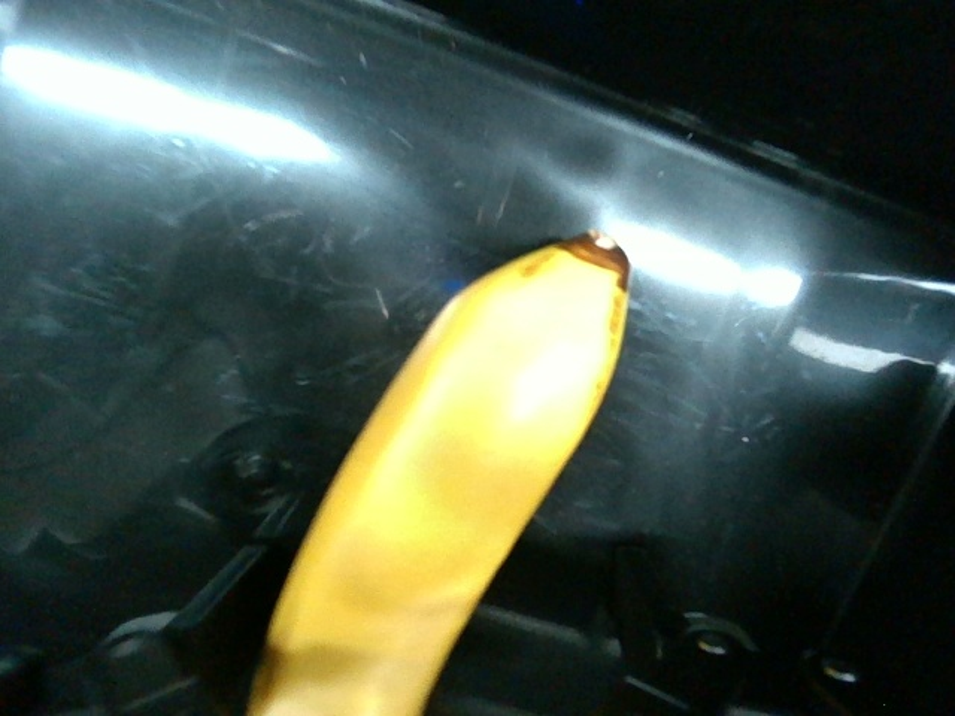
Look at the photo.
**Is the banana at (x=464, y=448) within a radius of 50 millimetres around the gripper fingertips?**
No.

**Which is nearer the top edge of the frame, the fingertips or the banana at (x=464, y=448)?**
The banana at (x=464, y=448).

